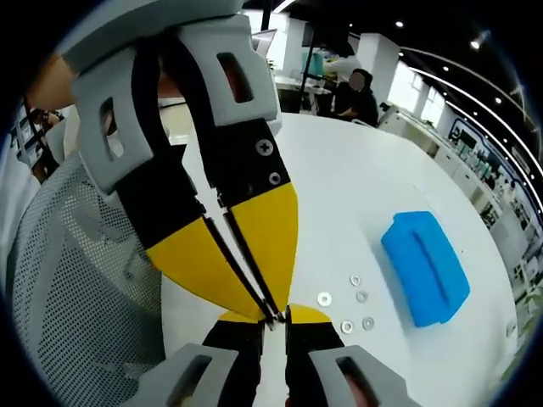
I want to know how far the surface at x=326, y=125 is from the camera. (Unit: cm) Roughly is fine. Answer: 56 cm
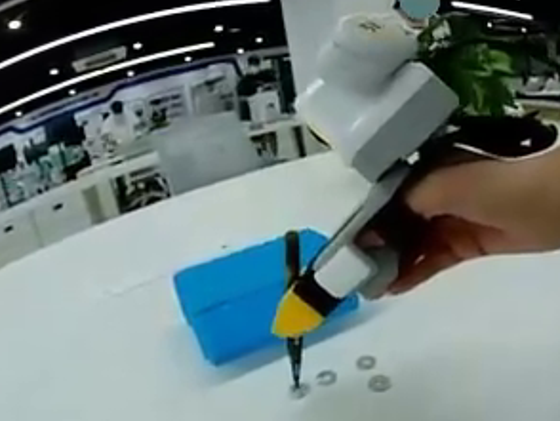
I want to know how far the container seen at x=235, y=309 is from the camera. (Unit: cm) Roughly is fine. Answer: 33 cm
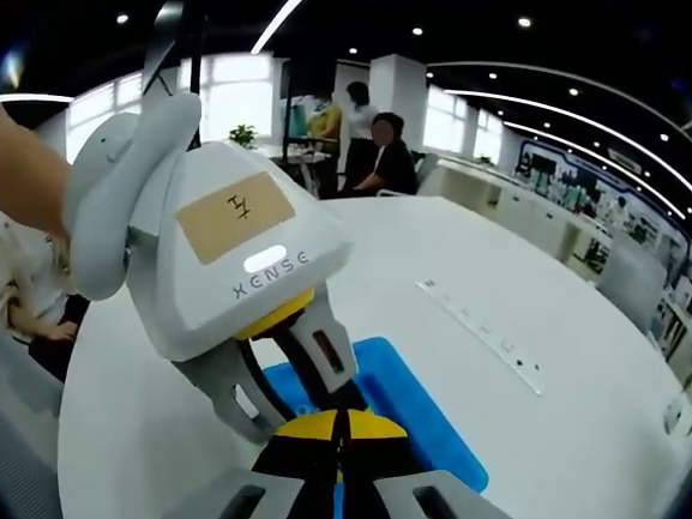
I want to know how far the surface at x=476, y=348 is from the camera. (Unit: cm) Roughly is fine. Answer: 29 cm
